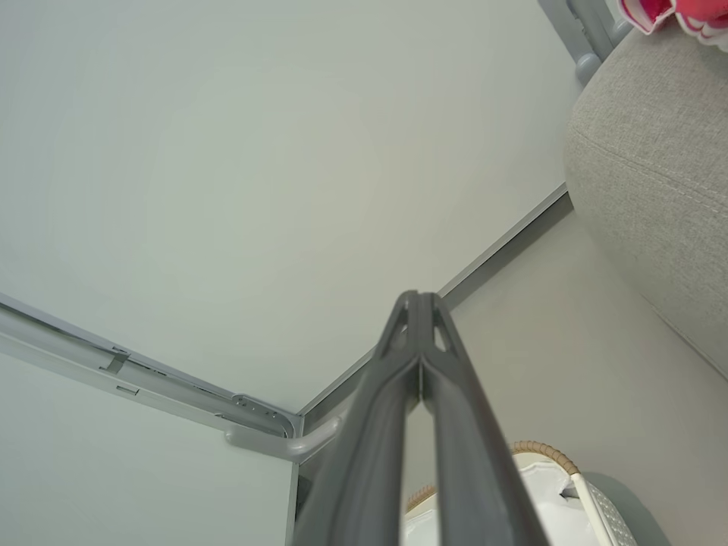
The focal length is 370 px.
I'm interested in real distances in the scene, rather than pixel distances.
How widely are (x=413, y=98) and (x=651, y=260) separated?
0.429 m

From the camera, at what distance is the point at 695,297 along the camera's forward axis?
0.219 m

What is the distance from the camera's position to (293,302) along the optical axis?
772mm

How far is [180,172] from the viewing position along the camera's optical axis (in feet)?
2.023

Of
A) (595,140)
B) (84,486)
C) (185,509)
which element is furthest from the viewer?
(185,509)

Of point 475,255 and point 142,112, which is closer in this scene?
point 142,112

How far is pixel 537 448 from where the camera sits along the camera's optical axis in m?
0.364

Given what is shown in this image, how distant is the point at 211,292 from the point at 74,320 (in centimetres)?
26.8

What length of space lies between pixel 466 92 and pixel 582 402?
0.493 m

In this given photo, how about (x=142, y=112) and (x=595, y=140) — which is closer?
(x=595, y=140)

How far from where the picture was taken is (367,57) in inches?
20.98

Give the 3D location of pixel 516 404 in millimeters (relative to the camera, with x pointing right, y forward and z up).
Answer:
(246, 577, -214)

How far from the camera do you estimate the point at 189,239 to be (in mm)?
684

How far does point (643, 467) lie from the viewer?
1.303 ft

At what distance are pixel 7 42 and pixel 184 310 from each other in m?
0.474

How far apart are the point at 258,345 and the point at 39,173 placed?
468 mm

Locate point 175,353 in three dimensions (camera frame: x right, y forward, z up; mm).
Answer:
(-395, 827, -169)

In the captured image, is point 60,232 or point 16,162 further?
point 60,232

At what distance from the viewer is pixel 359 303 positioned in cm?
78.2

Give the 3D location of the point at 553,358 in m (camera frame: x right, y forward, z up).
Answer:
(0.305, 0.565, -0.138)

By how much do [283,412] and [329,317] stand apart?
0.329m

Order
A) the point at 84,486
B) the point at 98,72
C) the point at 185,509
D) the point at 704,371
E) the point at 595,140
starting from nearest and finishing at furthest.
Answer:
the point at 595,140 → the point at 704,371 → the point at 98,72 → the point at 84,486 → the point at 185,509

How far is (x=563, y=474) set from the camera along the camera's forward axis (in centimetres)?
35.2
